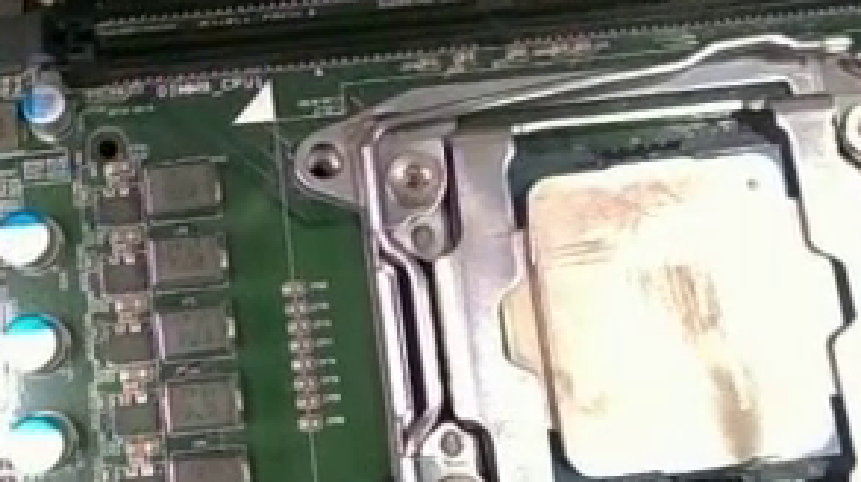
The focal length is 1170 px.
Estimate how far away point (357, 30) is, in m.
0.181
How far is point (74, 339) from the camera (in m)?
0.171
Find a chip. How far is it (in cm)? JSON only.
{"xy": [180, 189], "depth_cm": 16.9}
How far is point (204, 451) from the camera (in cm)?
16.6
